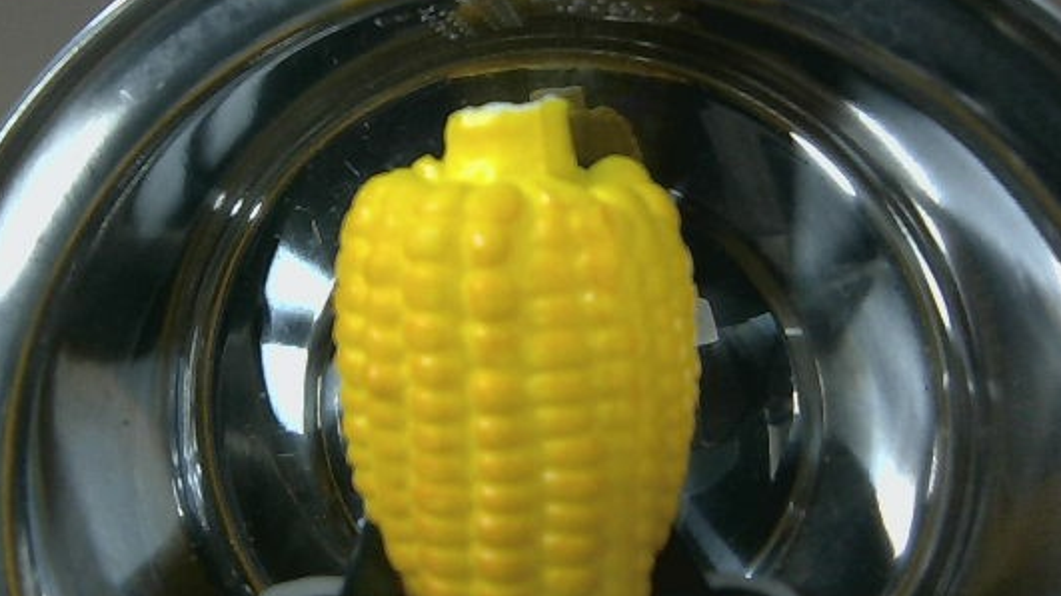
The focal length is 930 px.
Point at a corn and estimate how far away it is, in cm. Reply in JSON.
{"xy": [514, 293], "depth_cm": 12.2}
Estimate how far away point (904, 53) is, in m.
0.15
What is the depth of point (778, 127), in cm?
21.1
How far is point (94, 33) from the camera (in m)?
0.17
